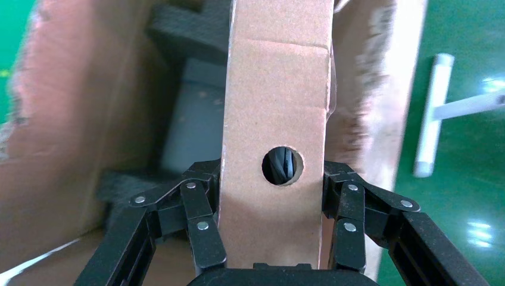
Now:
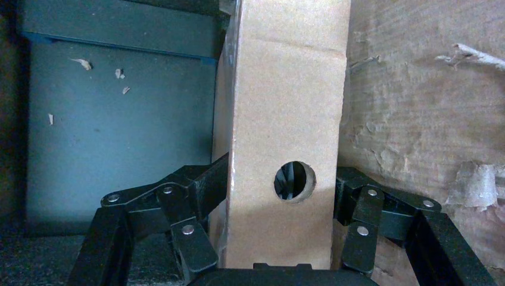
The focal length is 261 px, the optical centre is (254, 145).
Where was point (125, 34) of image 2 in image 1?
[217, 82]
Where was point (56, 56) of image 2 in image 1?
[183, 88]
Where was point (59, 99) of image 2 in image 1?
[180, 109]
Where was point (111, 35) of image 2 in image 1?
[210, 81]
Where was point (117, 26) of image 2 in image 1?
[214, 77]
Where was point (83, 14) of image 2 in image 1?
[200, 70]
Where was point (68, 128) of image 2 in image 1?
[180, 124]
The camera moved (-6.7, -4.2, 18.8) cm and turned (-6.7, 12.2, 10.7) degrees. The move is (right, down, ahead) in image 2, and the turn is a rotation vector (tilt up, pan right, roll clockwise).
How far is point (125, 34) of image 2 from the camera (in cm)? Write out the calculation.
Match in image 1: (217, 82)
Lens distortion: small
With the camera's turn undone = (217, 82) rotated by (6.7, -12.2, -10.7) degrees = (140, 58)
Parallax in y = 58 - 34 = 24 px
Pixels from centre = 58 - 145 = -87 px
Depth = (focal length * move down - pixels from centre * move ahead) / parallax = (261 * (-4.2) - (-87) * 18.8) / 24 = (-1096.2 - (-1635.6)) / 24 = 539.4 / 24 = 22.5 cm
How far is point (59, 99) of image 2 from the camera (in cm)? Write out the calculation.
Match in image 1: (180, 109)
Lens distortion: small
With the camera's turn undone = (180, 109) rotated by (6.7, -12.2, -10.7) degrees = (104, 94)
Parallax in x = 104 - 59 = 45 px
Pixels from centre = 104 - 254 = -150 px
Depth = (focal length * move right - pixels from centre * move ahead) / parallax = (261 * (-6.7) - (-150) * 18.8) / 45 = (-1748.7 - (-2820)) / 45 = 1071.3 / 45 = 23.8 cm
